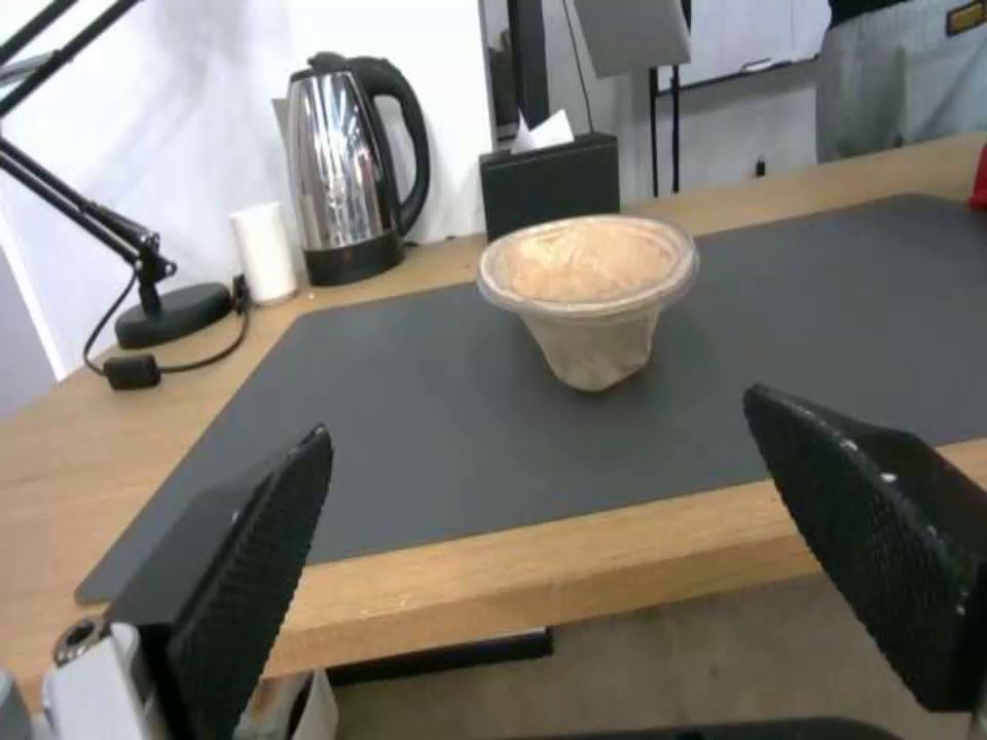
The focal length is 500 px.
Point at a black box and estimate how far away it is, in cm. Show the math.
Location: (563, 181)
Edges: (484, 198), (618, 171)
Size in the image = √((618 − 484)² + (198 − 171)²) = 137 px
Actual size ≈ 19.6 cm
Distance from the camera = focal length × actual size / size in the image = 500 × 19.6 / 137 = 71.5 cm
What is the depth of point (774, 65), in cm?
252.4
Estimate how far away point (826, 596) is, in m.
1.16
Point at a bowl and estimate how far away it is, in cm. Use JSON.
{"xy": [591, 281], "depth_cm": 43.9}
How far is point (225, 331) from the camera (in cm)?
63.7
